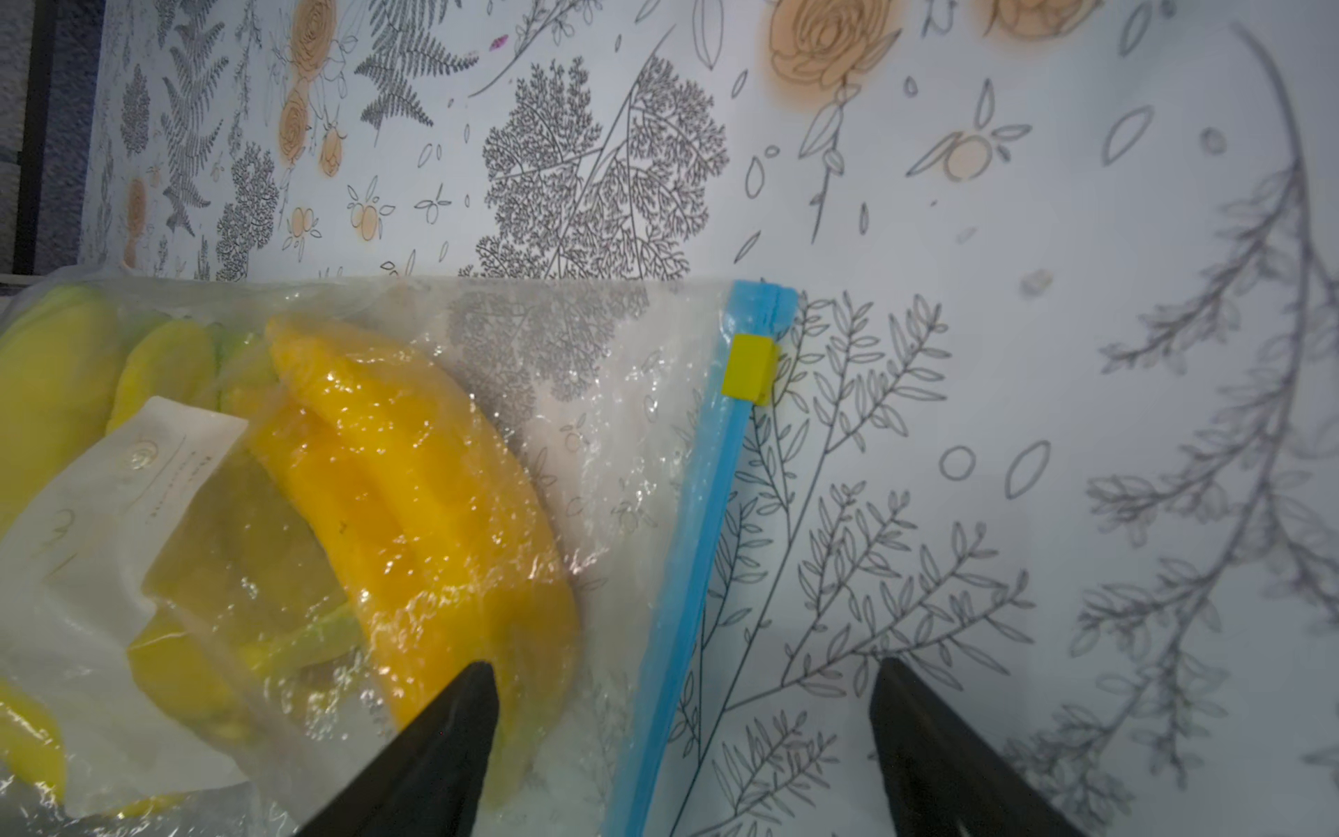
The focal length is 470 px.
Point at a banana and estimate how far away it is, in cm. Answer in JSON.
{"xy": [405, 471], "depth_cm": 12.0}
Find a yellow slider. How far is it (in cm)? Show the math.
Position in the image: (750, 370)
Edge pixels: (745, 400), (758, 336)
Size in pixels = √((758 − 745)² + (400 − 336)²) = 65 px
Real size ≈ 1.4 cm
Depth = focal length × real size / size in pixels = 470 × 1.4 / 65 = 10.1 cm
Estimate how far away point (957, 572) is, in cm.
9.4
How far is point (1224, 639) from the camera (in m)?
0.076
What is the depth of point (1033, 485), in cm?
8.8
